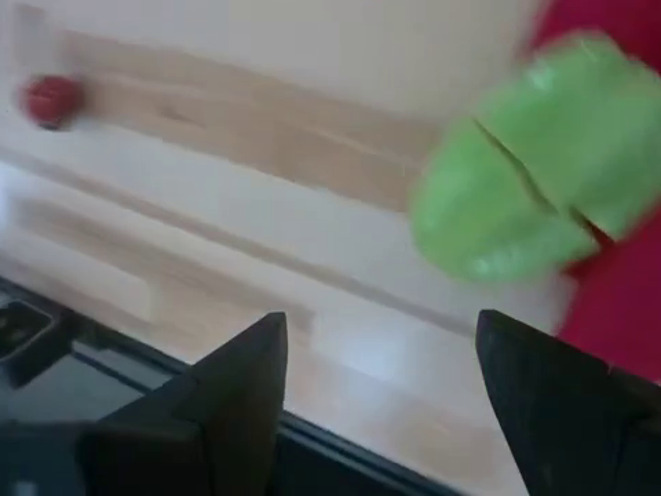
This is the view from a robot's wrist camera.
What depth would a depth sensor at the camera report for pixel (497, 254)? -> 4.9 inches.
Depth to pixel (628, 230), please. -> 4.4 inches.
What is the Euclidean distance between pixel (595, 314) and pixel (523, 354)? -> 2.7 inches.
